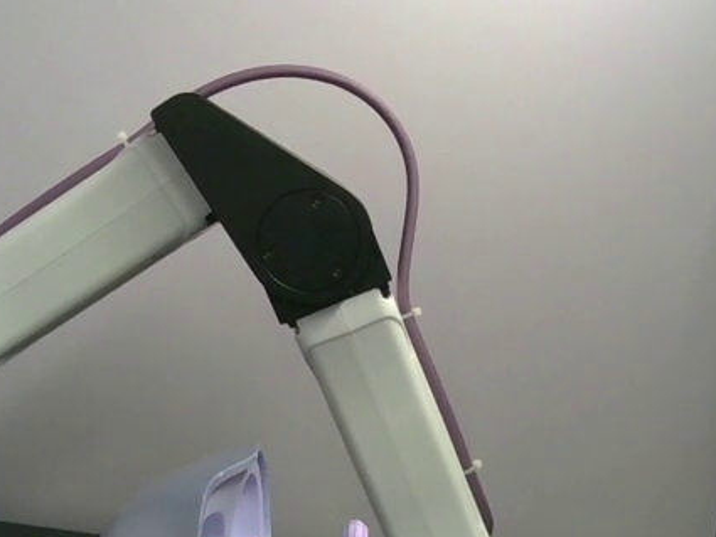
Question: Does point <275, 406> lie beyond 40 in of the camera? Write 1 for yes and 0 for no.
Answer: 0

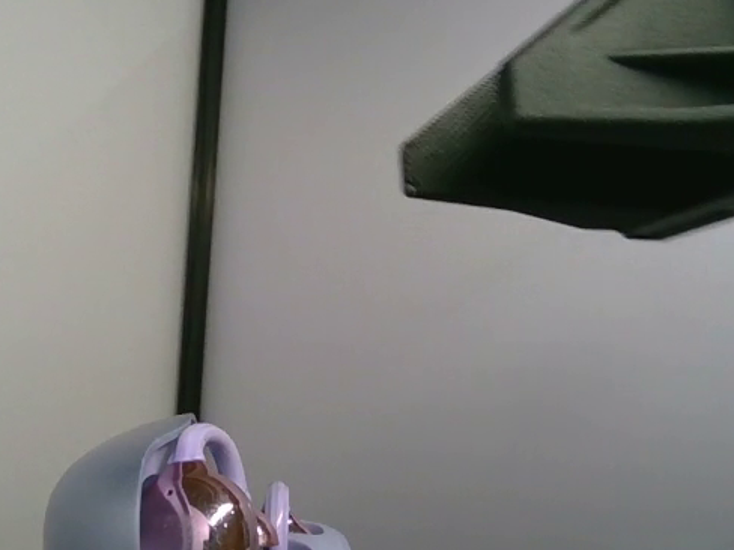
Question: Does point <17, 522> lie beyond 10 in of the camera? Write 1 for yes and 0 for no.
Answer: 1

